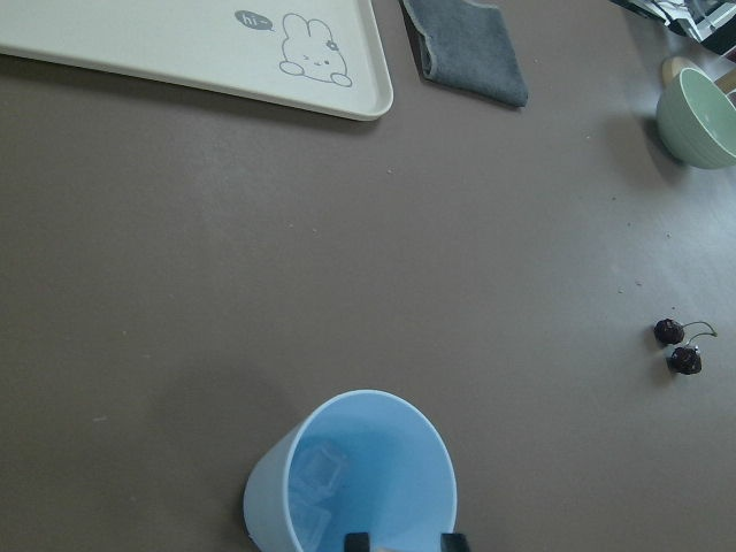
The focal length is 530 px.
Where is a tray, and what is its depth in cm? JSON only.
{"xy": [307, 54], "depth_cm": 40.2}
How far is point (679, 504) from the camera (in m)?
0.414
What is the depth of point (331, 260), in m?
0.342
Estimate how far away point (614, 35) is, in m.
0.718
